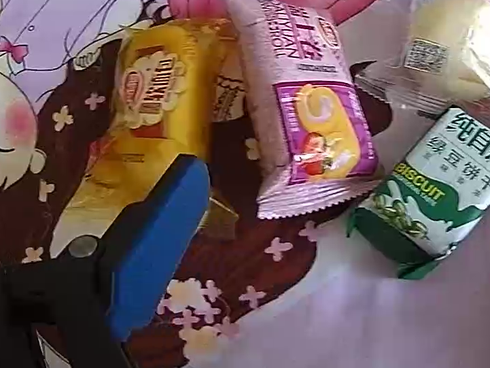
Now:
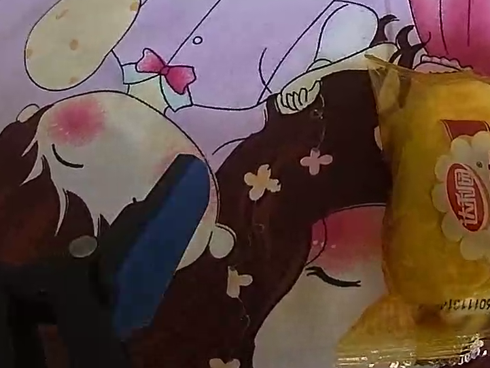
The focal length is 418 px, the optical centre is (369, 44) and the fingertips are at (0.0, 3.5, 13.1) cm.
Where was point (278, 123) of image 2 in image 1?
[73, 77]
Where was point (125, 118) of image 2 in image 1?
out of view
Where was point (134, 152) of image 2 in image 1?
out of view
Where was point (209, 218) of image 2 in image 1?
[30, 145]
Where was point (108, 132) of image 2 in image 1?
out of view
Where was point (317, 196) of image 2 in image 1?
[93, 124]
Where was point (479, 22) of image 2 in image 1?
out of view
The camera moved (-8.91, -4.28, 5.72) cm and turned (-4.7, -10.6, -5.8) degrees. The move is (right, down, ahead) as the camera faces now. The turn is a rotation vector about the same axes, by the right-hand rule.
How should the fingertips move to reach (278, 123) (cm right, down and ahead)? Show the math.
Same point in image 1: (73, 77)
Lens distortion: significant, but it mostly cancels in the depth
Without the rotation = (73, 77) rotated by (4.7, 10.6, 5.8) degrees = (177, 18)
Shift in y = 18 - 123 = -105 px
Pixels from centre = 18 - 44 = -26 px
Depth = (focal length * move down - pixels from centre * move ahead) / shift = (418 * (-4.28) - (-26) * 5.72) / (-105) = (-1789.04 - (-148.72)) / (-105) = -1640.32 / (-105) = 15.6 cm
Right of the camera = (x - centre x) * depth / focal length = (278 - 369) * 15.6 / 418 = -3.4 cm
Down from the camera = (y - centre y) * depth / focal length = (123 - 44) * 15.6 / 418 = 2.9 cm
Offset = (right, down, depth) - fingertips = (-3.4, 2.9, 15.6) - (0.0, 3.5, 13.1) = (-3.4, -0.6, 2.5) cm
Would closing now pinch that exact spot? no
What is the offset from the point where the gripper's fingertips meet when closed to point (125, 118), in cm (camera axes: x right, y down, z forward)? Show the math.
Same point in image 1: out of view, so can't triangulate
Estimated depth ≈ 14.6 cm
Right of the camera ≈ -9.8 cm
Down from the camera ≈ 3.0 cm
Offset = (right, down, depth) - fingertips = (-9.8, 3.0, 14.6) - (0.0, 3.5, 13.1) = (-9.8, -0.5, 1.5) cm
Would closing now pinch that exact spot? no
